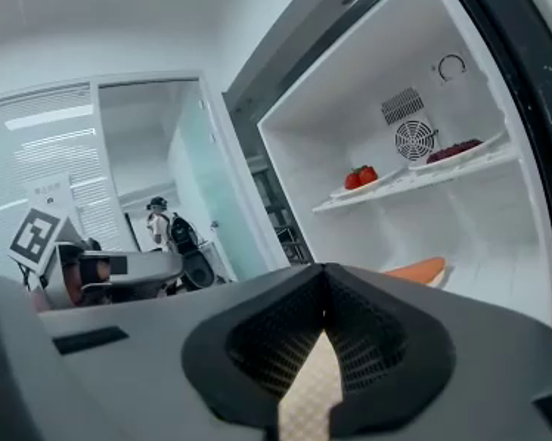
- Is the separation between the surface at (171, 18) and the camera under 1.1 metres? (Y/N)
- N
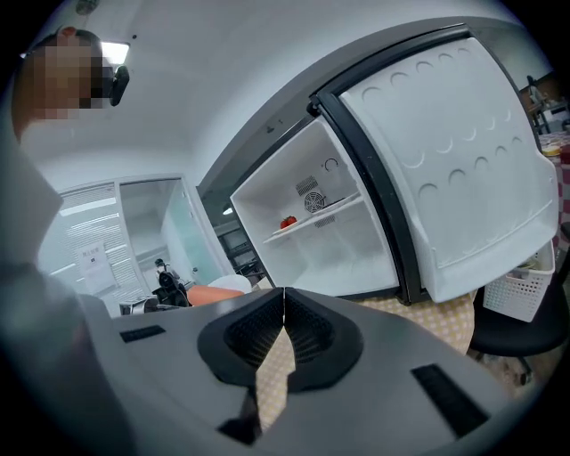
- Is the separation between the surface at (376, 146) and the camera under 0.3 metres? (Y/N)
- Y
